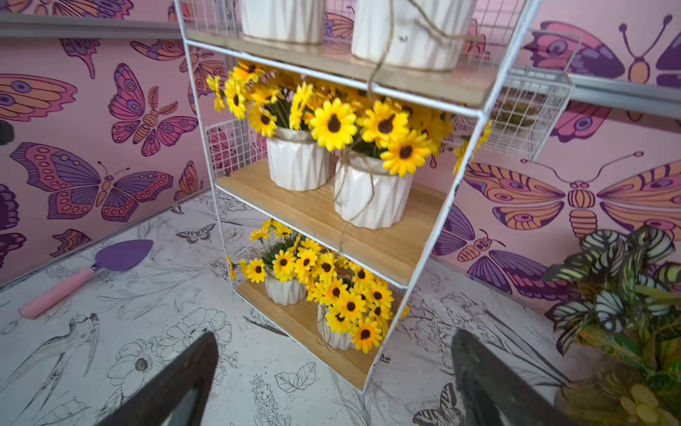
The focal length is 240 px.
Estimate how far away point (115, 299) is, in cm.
45.2
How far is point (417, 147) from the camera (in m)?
0.180
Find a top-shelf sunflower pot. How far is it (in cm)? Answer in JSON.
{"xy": [289, 21], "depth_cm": 23.4}
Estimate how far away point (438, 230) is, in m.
0.185
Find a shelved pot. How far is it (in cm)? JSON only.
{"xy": [384, 209], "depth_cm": 26.5}
